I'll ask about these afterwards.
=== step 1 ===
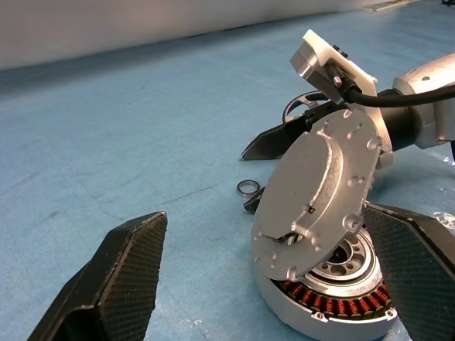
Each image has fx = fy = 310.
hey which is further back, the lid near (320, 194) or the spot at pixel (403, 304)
the lid near (320, 194)
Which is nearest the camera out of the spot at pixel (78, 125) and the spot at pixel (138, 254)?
the spot at pixel (138, 254)
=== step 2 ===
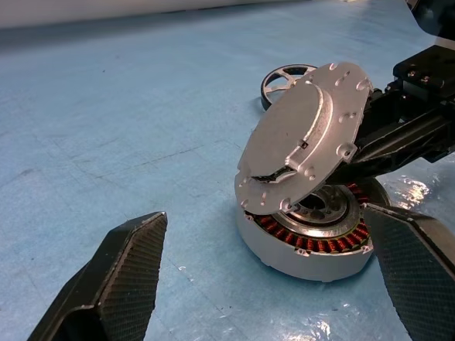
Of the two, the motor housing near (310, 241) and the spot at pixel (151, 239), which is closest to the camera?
the spot at pixel (151, 239)
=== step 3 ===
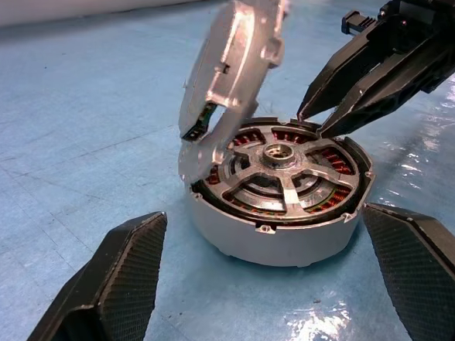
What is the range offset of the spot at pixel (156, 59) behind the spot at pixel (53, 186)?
17.3 cm
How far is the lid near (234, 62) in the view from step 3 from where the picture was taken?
9.4 cm
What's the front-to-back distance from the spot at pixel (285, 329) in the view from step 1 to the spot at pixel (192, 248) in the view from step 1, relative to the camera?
4.3 cm
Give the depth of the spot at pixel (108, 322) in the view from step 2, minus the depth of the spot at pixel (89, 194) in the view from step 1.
-18.2 cm
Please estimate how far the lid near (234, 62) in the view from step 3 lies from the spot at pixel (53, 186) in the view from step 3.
13.7 cm
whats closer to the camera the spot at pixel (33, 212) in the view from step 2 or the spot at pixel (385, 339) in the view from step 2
the spot at pixel (385, 339) in the view from step 2
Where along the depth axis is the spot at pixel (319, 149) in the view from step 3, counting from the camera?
16.0 cm
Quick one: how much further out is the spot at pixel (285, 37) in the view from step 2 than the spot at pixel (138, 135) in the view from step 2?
24.5 cm
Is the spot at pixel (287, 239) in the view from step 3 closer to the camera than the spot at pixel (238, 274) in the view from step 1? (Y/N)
Y
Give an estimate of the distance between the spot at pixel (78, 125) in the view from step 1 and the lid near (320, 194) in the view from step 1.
29.1 cm
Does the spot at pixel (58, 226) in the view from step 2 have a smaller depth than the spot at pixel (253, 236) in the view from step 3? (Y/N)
N
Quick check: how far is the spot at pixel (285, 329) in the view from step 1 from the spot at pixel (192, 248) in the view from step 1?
7.7 cm
